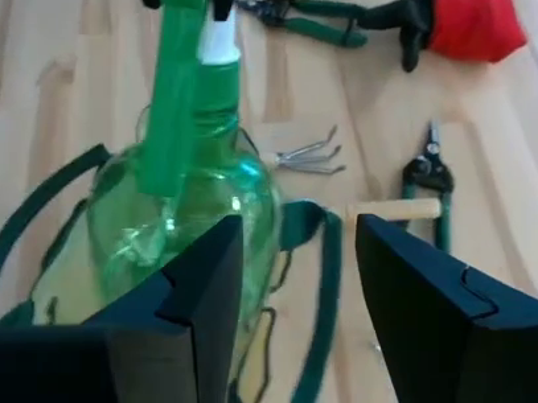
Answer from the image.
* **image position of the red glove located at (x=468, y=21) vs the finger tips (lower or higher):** higher
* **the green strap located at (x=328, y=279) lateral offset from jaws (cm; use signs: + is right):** 2.3
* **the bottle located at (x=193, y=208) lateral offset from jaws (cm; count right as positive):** -3.6
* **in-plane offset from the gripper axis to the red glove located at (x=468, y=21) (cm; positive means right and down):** 18.7, -3.8
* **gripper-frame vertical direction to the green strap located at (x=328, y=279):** down
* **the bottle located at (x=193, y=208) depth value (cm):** 15.0
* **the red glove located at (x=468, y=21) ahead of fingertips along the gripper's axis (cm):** 34.9
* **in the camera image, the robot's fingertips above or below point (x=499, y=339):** above
